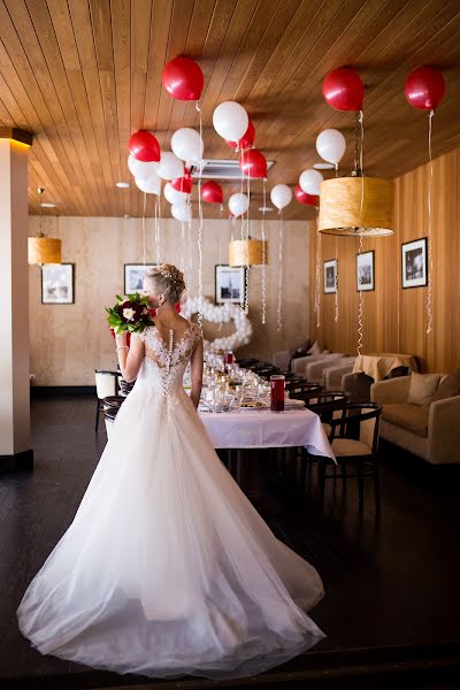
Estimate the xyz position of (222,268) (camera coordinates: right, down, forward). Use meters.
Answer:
(-0.15, -1.54, 12.77)

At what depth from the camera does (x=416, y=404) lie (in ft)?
24.0

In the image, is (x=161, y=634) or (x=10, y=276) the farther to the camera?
(x=10, y=276)

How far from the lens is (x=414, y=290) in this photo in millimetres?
8422

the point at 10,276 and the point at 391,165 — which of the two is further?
the point at 391,165

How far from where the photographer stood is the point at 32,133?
21.8 feet

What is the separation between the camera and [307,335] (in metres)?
13.3

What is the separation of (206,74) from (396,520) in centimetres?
372

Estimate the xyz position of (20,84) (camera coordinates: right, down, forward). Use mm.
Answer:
(-1734, -2152, 5246)

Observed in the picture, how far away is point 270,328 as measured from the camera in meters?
13.1

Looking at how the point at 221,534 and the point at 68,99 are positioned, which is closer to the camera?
the point at 221,534

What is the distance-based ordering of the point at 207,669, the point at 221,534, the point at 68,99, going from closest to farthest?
the point at 207,669, the point at 221,534, the point at 68,99

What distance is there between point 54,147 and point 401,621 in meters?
6.12

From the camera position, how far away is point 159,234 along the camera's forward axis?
1260cm

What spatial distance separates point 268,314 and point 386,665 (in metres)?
10.4

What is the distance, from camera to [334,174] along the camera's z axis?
8.48m

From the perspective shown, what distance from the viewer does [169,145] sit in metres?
7.04

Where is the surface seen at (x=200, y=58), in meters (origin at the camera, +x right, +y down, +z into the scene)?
(-0.22, -2.11, 4.68)

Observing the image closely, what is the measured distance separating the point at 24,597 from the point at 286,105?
4.54 metres

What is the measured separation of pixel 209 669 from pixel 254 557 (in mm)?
610

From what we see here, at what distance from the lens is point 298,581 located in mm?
3479

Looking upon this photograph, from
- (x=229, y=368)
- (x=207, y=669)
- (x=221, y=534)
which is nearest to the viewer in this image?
(x=207, y=669)

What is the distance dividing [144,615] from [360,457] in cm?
244
